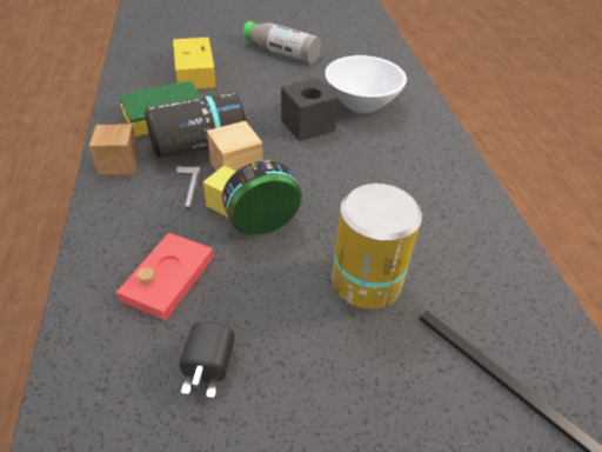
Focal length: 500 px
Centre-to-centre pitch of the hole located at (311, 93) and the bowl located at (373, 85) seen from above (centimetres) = 10.4
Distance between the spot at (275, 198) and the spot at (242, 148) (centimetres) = 10.1
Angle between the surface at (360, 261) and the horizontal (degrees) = 90
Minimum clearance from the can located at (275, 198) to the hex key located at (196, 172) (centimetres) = 5.5
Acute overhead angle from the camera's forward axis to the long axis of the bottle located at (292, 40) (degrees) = 61
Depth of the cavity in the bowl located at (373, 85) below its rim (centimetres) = 4.8
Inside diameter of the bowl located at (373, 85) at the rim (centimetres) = 11.1
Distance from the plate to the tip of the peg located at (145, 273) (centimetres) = 1.0
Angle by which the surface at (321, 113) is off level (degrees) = 90
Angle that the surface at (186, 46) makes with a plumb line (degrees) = 89
